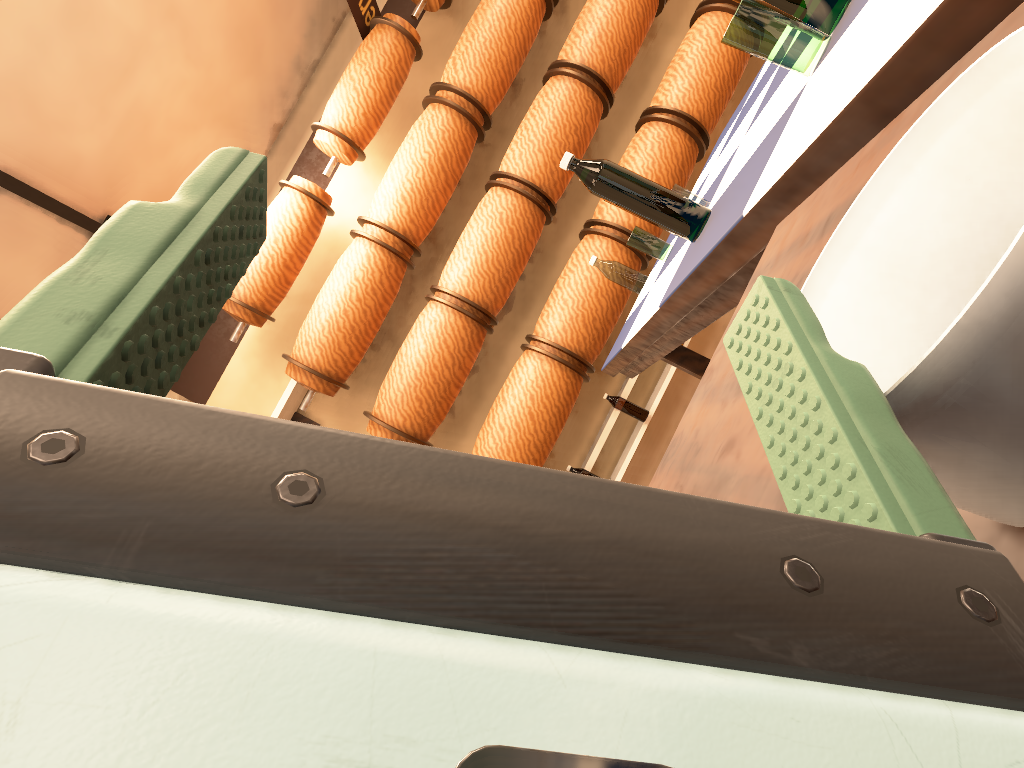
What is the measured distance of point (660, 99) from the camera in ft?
12.560

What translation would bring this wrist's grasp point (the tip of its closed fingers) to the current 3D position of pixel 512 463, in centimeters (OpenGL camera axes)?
(-0.1, -3.8, 8.1)

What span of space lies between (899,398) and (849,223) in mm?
105

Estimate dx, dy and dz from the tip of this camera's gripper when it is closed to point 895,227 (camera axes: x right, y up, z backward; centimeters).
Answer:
(11.7, 1.9, -5.2)

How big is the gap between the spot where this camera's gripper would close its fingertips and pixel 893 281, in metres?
0.131

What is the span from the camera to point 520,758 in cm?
4.6

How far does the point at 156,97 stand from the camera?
3.353 metres

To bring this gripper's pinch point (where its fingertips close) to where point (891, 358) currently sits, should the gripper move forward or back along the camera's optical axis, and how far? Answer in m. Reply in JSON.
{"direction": "forward", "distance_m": 0.055}

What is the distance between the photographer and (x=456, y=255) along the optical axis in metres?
3.741

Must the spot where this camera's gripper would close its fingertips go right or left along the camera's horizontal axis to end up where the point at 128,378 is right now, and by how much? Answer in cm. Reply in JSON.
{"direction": "left", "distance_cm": 5.4}

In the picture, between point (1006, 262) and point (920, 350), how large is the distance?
107mm

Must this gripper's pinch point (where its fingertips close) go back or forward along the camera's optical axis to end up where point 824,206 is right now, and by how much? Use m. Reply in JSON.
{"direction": "forward", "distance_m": 0.324}

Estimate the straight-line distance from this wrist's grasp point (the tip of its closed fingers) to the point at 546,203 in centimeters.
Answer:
381.4

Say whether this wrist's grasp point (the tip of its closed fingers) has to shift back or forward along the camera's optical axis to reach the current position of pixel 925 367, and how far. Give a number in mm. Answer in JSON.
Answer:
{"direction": "back", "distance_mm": 32}

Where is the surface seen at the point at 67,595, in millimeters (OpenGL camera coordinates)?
(-32, -15, -47)

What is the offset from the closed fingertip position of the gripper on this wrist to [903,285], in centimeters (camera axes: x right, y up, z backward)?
(12.2, 0.2, -5.5)

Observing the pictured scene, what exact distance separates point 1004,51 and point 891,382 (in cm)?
9.1

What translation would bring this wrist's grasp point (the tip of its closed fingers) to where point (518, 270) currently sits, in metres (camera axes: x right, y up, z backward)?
(0.037, 0.628, -3.646)

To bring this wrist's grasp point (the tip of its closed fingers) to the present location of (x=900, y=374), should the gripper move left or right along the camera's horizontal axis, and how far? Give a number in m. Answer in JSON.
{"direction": "right", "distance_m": 0.119}

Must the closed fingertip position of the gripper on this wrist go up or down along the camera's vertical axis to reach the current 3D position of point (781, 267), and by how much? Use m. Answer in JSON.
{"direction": "up", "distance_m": 0.061}
